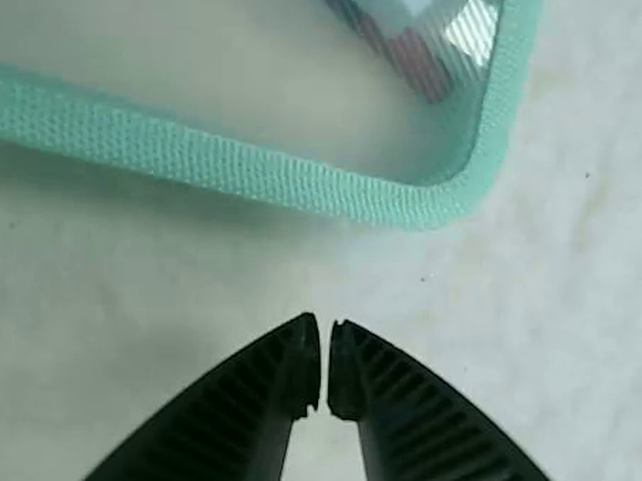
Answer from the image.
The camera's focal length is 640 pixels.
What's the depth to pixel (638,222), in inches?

That's 7.2 inches.

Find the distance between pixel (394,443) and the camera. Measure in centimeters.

Depth: 9.8 centimeters.

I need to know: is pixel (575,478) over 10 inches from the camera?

No

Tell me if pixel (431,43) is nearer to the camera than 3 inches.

No

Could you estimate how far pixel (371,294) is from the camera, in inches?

It's about 6.5 inches away.

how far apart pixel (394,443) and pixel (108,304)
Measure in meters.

Around 0.086 meters.

